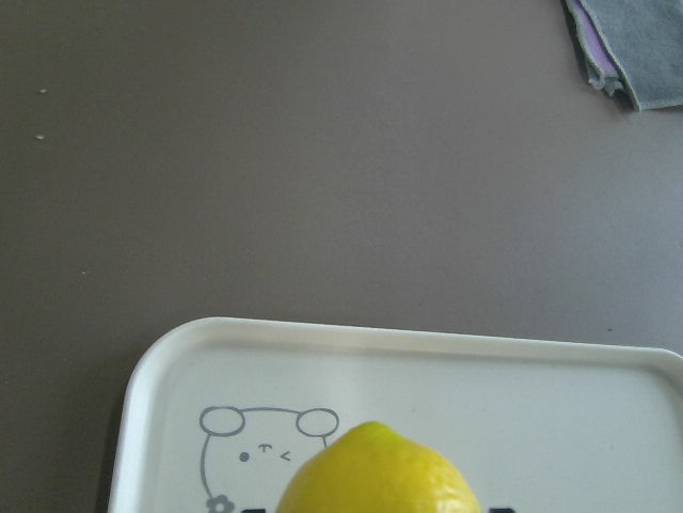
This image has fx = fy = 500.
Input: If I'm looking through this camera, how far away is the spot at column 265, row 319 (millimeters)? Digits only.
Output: 233
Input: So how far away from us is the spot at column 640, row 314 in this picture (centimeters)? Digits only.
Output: 30.0
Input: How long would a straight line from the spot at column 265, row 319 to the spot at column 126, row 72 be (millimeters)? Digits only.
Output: 148
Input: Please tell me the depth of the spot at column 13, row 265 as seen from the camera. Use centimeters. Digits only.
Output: 20.9
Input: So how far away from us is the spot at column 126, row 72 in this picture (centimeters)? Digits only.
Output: 25.7
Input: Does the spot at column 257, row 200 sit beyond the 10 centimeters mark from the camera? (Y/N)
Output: Y.
